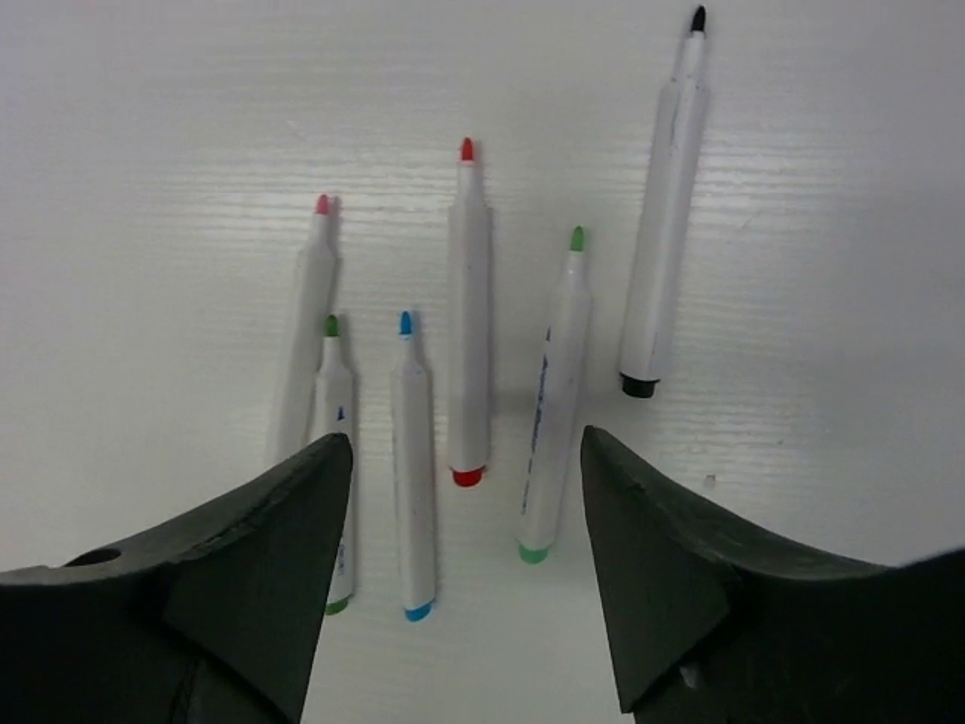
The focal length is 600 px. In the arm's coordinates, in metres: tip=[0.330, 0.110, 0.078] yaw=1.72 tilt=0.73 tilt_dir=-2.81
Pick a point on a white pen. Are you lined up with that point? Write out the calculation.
White pen: pixel (682, 109)
Going straight down, the gripper lands at: (496, 398)
Gap right in the picture ≈ 0.057 m
Gap up in the picture ≈ 0.089 m
Picture right, in the arm's axes = (cos(yaw), sin(yaw)) = (cos(1.72), sin(1.72)) = (-0.149, 0.989)
Picture up, in the arm's axes = (-sin(yaw), cos(yaw)) = (-0.989, -0.149)
Move = gap right * picture right + gap up * picture up = 0.057 * (-0.149, 0.989) + 0.089 * (-0.989, -0.149) = (-0.097, 0.043) m
New position = tip + move = (0.330, 0.110) + (-0.097, 0.043) = (0.233, 0.153) m
Distance to move = sqrt((-0.097)^2 + 0.043^2) = 0.106 m
Lined up (within 0.02 m)? 0.106 >= 0.02, so no
